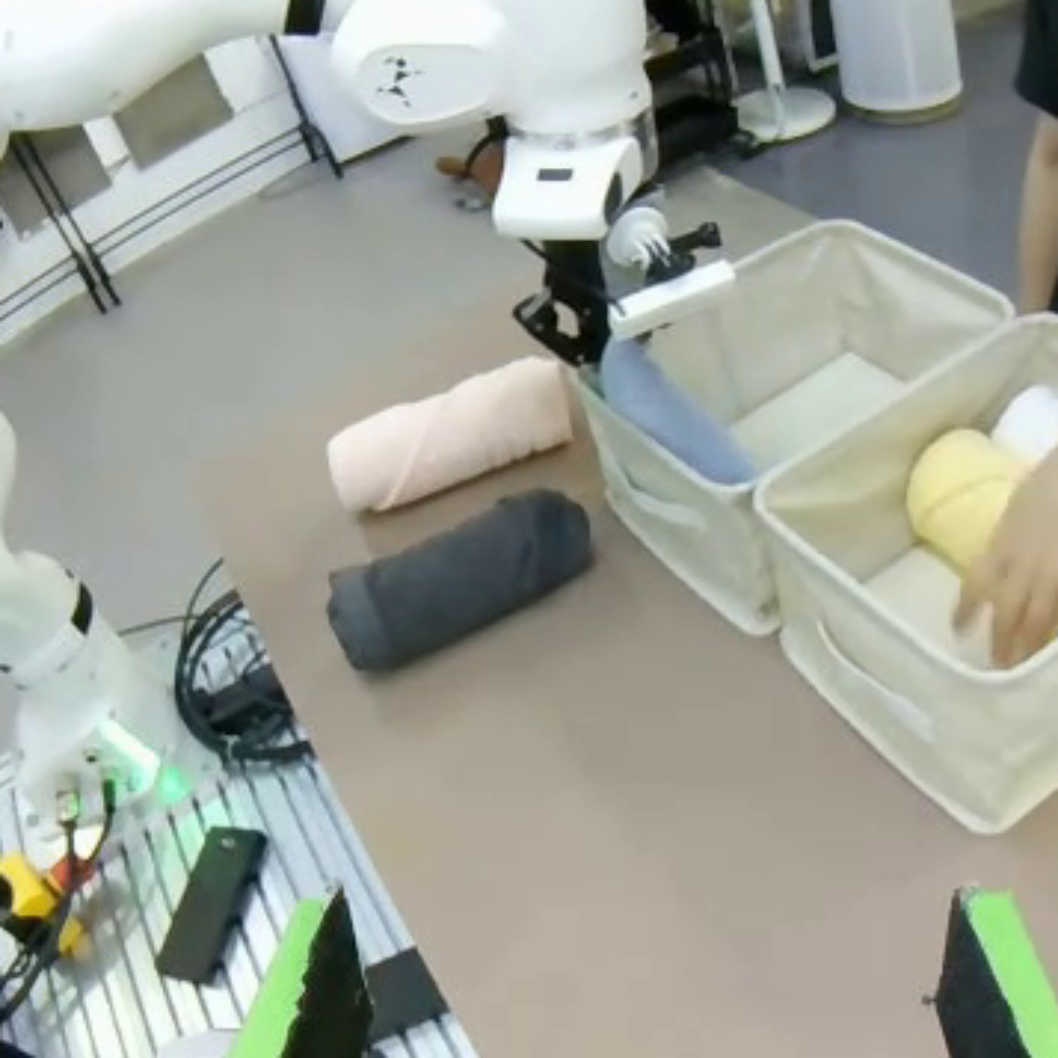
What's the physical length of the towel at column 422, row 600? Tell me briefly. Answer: Probably 8.2 inches.
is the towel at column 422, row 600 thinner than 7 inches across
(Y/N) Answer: Y
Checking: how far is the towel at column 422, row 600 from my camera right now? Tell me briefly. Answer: 30.8 inches.
